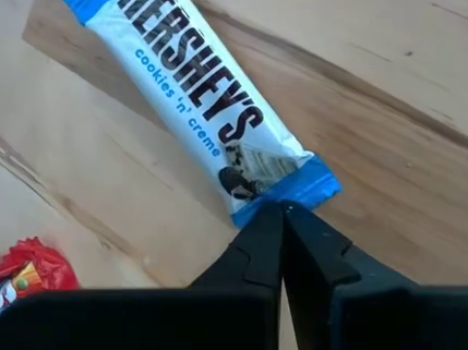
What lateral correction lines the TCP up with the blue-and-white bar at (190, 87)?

1.1 in to the left

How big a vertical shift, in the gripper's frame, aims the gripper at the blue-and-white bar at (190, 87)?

1.5 in up

